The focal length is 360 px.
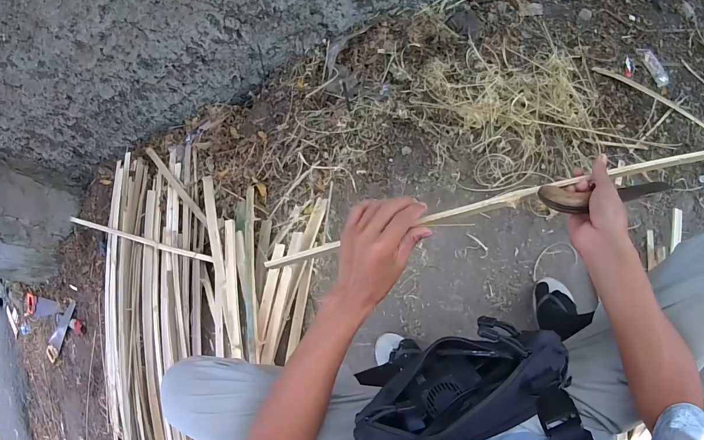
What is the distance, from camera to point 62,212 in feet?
3.79

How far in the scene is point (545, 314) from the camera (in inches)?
26.24

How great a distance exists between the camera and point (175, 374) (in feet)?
1.31

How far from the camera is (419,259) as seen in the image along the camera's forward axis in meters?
0.83

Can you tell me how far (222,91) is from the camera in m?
1.08

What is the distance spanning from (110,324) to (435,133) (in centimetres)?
123.0

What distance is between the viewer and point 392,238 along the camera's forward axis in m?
0.39

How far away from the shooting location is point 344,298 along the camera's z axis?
400 mm

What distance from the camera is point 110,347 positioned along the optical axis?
3.343ft

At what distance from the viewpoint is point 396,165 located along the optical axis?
2.964 feet

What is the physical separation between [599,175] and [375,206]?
10.75 inches

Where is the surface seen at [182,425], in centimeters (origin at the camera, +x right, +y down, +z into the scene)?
(-23.0, 26.3, 37.9)

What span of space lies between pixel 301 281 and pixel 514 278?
52.4 cm

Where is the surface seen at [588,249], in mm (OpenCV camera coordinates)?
(248, 28, 320)

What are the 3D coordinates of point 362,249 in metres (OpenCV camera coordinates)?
(0.011, 0.032, 0.399)

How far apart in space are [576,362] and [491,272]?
40.9cm
